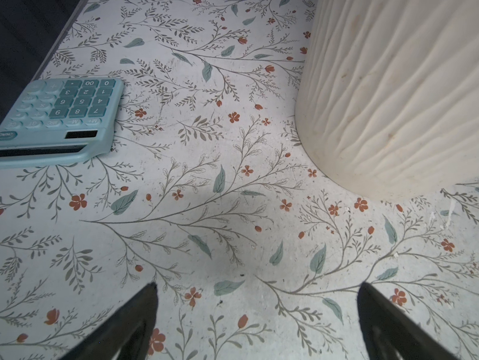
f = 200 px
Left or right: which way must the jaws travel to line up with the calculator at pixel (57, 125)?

left

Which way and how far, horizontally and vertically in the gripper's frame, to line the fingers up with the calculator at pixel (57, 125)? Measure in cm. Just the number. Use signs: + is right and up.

(-22.9, 3.6)

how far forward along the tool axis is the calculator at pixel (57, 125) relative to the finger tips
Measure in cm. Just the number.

17.8

